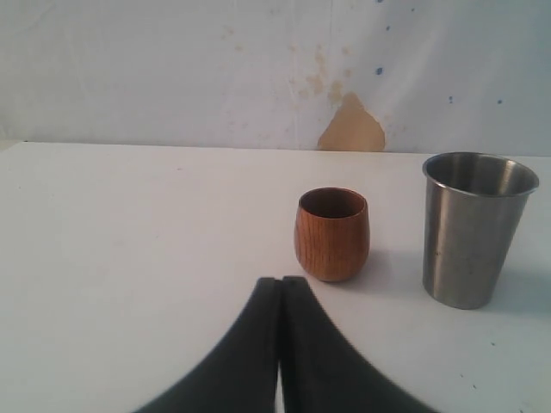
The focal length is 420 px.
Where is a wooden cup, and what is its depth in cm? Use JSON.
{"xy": [331, 228], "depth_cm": 39.3}
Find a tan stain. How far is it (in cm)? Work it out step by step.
Position in the image: (353, 129)
Endpoints: (351, 92), (351, 151)
Size in the image = 151 - 92 = 59 px
Physical size ≈ 9.7 cm
Distance from the camera = focal length × physical size / size in the image = 420 × 9.7 / 59 = 69.1 cm
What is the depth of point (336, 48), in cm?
62.6
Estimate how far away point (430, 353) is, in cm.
34.6
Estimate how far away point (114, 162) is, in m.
0.69
